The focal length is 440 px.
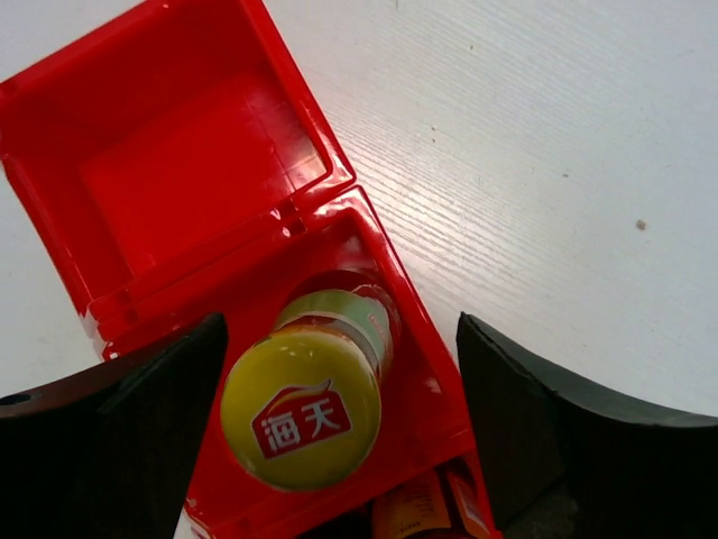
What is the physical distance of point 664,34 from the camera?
26.3cm

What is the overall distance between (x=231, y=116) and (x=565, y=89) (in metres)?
0.21

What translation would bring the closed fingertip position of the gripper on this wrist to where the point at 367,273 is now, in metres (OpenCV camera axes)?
(0.010, -0.018, 0.055)

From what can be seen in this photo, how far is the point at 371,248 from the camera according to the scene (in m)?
0.20

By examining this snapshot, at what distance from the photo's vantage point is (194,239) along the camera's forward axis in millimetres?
280

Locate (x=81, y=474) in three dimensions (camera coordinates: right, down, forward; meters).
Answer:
(-0.046, 0.033, 0.072)

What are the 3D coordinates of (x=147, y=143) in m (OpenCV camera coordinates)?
(-0.136, -0.085, 0.279)

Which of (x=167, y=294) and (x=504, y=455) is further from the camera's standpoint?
(x=167, y=294)

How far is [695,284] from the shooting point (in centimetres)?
26.8

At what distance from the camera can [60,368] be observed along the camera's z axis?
28.9 cm

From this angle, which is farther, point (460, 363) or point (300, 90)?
point (300, 90)

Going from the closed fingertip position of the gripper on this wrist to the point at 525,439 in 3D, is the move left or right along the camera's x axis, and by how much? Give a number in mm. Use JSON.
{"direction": "right", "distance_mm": 41}

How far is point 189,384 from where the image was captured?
11.8cm

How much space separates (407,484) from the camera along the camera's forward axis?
21.2 cm

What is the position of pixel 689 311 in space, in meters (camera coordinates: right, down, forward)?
(0.205, 0.022, 0.269)

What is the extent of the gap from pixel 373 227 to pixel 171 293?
9.8 cm

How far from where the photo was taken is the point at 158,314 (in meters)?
0.20

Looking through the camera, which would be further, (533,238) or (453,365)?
(533,238)

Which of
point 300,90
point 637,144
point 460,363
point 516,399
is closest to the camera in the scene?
point 516,399

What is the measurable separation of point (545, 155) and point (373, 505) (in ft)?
0.74

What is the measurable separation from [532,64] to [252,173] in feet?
0.61

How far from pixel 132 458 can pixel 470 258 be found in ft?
0.74

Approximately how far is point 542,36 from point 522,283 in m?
0.15

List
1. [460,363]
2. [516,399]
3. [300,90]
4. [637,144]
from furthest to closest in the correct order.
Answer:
[637,144] > [300,90] > [460,363] > [516,399]

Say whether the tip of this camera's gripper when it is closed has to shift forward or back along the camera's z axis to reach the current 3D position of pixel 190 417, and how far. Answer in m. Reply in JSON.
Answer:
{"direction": "back", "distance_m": 0.031}

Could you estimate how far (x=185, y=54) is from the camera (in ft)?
0.76

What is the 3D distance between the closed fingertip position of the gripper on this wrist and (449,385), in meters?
0.08
